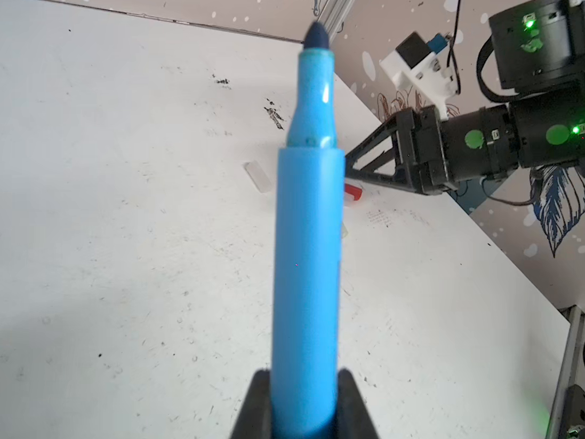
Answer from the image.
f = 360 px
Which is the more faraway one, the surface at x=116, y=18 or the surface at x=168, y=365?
I think the surface at x=116, y=18.

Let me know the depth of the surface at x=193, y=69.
50.3 centimeters or so.

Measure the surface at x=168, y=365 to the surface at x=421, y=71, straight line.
32.2 centimeters or so.

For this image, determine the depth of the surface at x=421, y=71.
Somewhere near 33.8 centimeters.

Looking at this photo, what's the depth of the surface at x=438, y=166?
Depth: 29.9 centimeters.

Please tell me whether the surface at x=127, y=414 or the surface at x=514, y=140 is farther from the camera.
The more distant is the surface at x=514, y=140.

